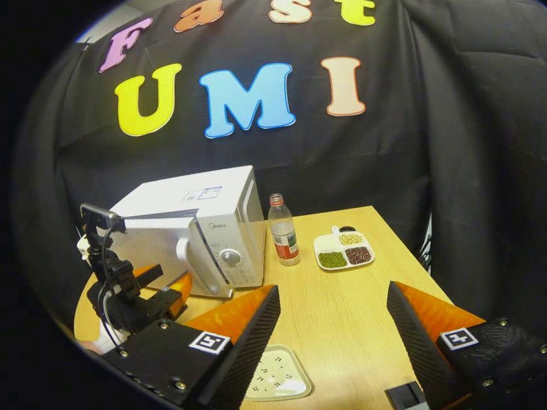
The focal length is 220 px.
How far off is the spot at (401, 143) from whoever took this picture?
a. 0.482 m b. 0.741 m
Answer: b
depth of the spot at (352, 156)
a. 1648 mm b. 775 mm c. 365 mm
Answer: b
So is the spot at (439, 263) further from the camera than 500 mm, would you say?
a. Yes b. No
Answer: a
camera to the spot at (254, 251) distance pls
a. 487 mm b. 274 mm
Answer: a
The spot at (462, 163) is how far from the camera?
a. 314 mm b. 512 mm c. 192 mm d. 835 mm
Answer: b
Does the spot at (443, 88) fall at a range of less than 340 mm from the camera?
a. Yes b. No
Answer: b
